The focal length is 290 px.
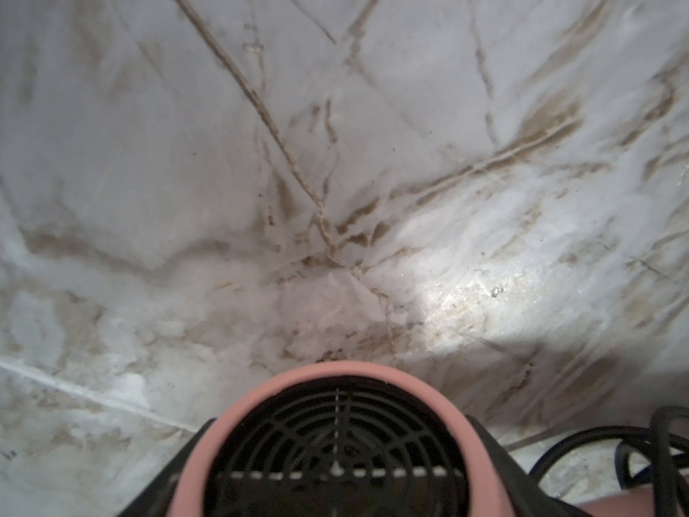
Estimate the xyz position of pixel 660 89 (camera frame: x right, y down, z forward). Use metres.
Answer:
(0.092, -0.046, 0.087)

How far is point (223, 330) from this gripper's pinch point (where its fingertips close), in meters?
0.057

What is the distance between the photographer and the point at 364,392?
0.275 feet

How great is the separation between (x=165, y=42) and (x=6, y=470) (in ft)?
0.655

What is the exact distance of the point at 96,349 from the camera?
114 mm

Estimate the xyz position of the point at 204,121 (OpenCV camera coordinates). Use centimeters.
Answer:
(-4.1, -3.8, 8.7)

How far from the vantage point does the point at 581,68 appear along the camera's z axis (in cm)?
8.5

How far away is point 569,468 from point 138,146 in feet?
0.740

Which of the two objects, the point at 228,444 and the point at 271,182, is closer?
the point at 228,444

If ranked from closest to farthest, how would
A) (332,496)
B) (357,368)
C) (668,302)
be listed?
1. (332,496)
2. (357,368)
3. (668,302)

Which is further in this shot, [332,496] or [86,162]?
[86,162]

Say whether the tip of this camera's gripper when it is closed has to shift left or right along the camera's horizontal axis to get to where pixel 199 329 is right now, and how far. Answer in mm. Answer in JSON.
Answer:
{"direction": "left", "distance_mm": 56}

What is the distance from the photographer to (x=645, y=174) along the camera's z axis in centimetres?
9.5

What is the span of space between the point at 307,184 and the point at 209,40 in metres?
0.044

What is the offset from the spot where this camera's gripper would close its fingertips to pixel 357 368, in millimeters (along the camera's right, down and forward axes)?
(4, -23, -7)

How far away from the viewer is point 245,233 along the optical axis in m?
0.099

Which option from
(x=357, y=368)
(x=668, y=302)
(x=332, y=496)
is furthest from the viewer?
(x=668, y=302)

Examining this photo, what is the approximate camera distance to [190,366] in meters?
0.117

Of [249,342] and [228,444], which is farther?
[249,342]

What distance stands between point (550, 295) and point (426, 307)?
47 mm

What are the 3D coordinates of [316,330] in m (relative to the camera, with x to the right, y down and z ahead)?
(-0.011, 0.027, 0.113)

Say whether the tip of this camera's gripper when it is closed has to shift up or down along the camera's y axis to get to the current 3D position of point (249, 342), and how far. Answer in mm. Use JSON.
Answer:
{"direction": "up", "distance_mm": 22}

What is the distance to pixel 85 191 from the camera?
0.306ft

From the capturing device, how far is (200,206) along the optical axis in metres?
0.096

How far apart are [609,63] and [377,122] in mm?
67

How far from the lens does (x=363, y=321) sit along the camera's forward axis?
0.112 metres

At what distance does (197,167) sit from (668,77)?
141 millimetres
